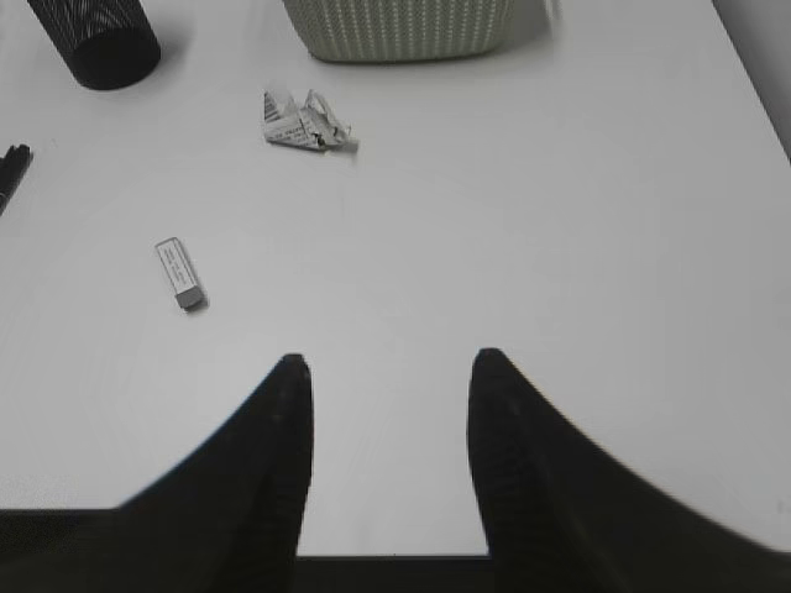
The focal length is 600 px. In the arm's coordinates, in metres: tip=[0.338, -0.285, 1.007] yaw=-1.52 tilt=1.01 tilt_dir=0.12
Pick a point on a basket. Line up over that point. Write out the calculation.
Basket: at (408, 31)
Where the gripper would land: (431, 557)
Gap right in the image ≈ 0.001 m
Gap up in the image ≈ 0.357 m
Image right, in the arm's axes = (cos(yaw), sin(yaw)) = (cos(-1.52), sin(-1.52)) = (0.051, -0.999)
Image up, in the arm's axes = (-sin(yaw), cos(yaw)) = (0.999, 0.051)
Move = gap right * image right + gap up * image up = 0.001 * (0.051, -0.999) + 0.357 * (0.999, 0.051) = (0.357, 0.017) m
Goal = tip + move = (0.338, -0.285) + (0.357, 0.017) = (0.695, -0.268) m
Length of the move = sqrt(0.357^2 + 0.017^2) = 0.357 m
Lined up before the move (within 0.02 m)? 0.357 >= 0.02, so no
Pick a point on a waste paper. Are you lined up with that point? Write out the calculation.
Waste paper: at (305, 122)
Where the gripper would land: (431, 557)
Gap right in the image ≈ -0.080 m
Gap up in the image ≈ 0.299 m
Image right, in the arm's axes = (cos(yaw), sin(yaw)) = (cos(-1.52), sin(-1.52)) = (0.051, -0.999)
Image up, in the arm's axes = (-sin(yaw), cos(yaw)) = (0.999, 0.051)
Move = gap right * image right + gap up * image up = -0.080 * (0.051, -0.999) + 0.299 * (0.999, 0.051) = (0.295, 0.095) m
Goal = tip + move = (0.338, -0.285) + (0.295, 0.095) = (0.633, -0.190) m
Length of the move = sqrt(0.295^2 + 0.095^2) = 0.310 m
Lined up (within 0.02 m)? 0.310 >= 0.02, so no
